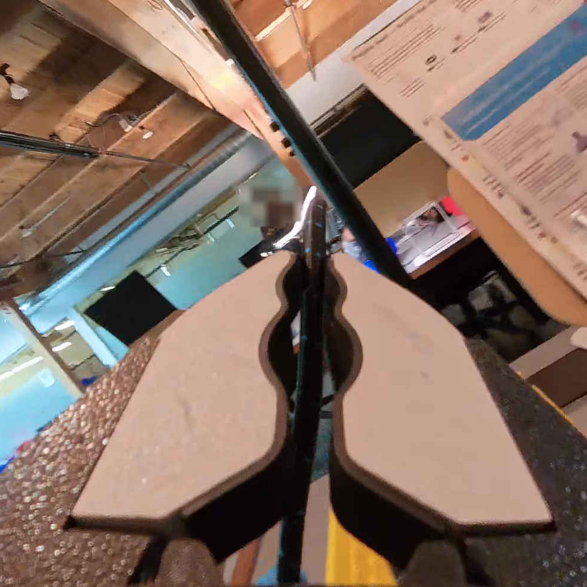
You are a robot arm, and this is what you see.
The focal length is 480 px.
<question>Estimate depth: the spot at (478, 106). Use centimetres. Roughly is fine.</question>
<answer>Approx. 53 centimetres.</answer>
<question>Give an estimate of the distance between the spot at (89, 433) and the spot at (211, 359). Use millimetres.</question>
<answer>Approx. 24 millimetres.</answer>
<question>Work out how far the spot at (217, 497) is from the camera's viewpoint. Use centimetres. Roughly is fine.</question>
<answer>Approx. 7 centimetres.</answer>
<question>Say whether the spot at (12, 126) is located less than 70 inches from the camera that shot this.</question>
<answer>No.</answer>
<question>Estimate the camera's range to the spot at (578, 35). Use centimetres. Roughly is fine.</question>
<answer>Approx. 52 centimetres.</answer>
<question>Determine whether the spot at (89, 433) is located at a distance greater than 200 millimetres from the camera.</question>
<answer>No.</answer>
